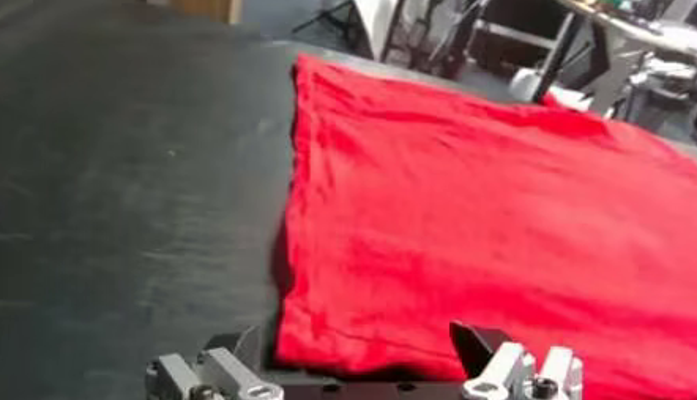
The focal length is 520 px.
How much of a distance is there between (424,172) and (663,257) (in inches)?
7.81

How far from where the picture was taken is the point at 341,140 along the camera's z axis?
1.358 feet

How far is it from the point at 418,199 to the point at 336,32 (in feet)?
10.893

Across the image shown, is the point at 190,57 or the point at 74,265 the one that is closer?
the point at 74,265

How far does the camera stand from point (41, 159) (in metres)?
0.293

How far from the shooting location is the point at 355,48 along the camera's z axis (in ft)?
10.873

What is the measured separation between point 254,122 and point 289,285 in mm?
181

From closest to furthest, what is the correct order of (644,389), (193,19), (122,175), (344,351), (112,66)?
(344,351), (644,389), (122,175), (112,66), (193,19)

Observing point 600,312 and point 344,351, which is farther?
point 600,312

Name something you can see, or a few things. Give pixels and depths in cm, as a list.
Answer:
- black table (21,238): 23.9 cm

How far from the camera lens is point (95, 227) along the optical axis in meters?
0.259

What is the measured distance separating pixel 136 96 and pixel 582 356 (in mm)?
346

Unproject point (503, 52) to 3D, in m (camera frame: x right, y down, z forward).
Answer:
(1.153, -1.094, 3.894)

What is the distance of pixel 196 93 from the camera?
419 millimetres

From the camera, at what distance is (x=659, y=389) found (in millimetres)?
272

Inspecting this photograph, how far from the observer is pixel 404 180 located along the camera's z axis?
394 mm

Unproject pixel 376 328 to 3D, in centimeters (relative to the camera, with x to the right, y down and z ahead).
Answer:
(1.3, 6.3, 25.3)

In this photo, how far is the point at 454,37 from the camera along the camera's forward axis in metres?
2.194
